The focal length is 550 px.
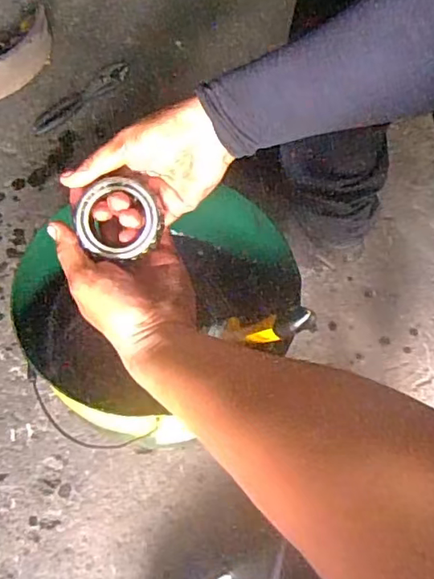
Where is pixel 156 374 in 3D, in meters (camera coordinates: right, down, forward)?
(-0.044, 0.059, 0.399)

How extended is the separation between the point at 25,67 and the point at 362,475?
82.5cm

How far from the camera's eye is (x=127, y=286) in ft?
1.441

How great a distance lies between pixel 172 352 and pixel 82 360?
0.172 meters

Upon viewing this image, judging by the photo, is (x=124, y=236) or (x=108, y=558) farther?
(x=108, y=558)

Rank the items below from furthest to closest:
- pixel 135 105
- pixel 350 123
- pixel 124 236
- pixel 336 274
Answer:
pixel 135 105, pixel 336 274, pixel 124 236, pixel 350 123

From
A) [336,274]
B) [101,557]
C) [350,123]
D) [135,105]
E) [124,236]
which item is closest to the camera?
[350,123]

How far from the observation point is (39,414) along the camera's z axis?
26.15 inches

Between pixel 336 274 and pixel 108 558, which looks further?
pixel 336 274

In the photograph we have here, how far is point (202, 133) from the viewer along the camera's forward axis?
1.507 ft

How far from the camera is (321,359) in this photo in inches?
28.62

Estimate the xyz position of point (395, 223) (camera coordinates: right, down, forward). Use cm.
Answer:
(25.1, -9.8, 81.0)

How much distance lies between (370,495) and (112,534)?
1.449 feet

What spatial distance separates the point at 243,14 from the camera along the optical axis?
1059 millimetres

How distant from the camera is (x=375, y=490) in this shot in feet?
0.842

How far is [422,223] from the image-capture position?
2.661 ft

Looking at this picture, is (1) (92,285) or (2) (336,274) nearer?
(1) (92,285)

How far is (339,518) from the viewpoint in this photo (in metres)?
0.259

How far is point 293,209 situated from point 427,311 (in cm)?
22.2

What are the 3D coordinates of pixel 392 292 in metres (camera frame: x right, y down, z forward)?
(0.230, 0.000, 0.767)

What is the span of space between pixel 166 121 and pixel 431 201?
0.506 metres

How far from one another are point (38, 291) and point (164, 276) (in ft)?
0.564

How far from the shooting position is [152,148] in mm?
457
